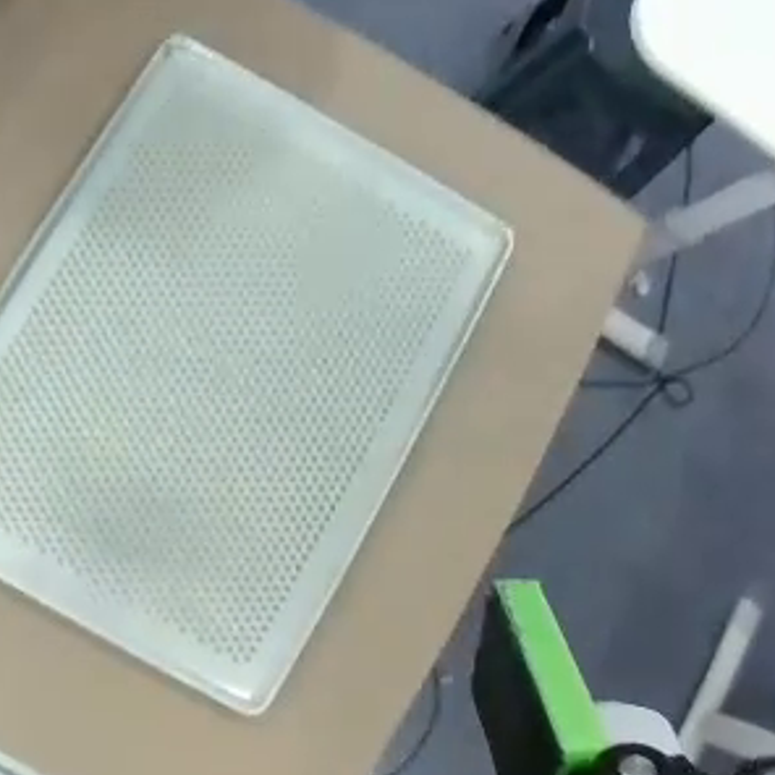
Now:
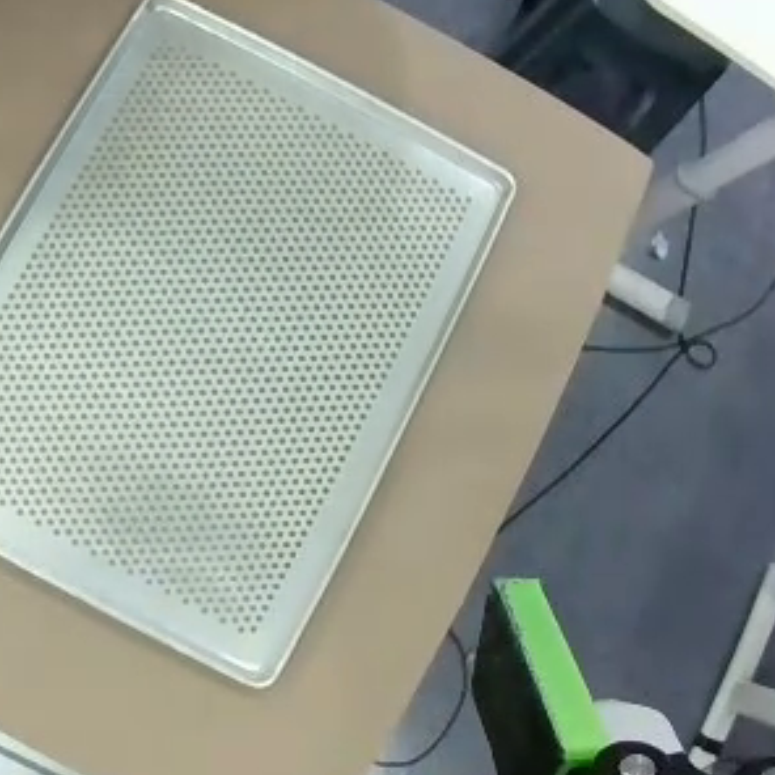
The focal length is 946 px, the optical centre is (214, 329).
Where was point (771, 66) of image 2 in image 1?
[762, 126]
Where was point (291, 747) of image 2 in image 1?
[280, 771]
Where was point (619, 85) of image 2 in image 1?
[608, 127]
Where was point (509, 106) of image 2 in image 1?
[509, 160]
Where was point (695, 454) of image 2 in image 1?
[668, 490]
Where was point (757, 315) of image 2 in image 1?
[735, 355]
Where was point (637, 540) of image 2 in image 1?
[609, 572]
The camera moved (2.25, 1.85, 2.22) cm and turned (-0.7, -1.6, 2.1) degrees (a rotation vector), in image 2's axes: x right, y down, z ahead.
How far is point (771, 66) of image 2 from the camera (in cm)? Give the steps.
In image 1: (762, 126)
Lens distortion: too large to triangulate
Depth by eye ≈ 71.6 cm
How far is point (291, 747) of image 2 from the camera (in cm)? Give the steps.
In image 1: (280, 771)
Lens distortion: too large to triangulate
Depth by eye ≈ 60.8 cm
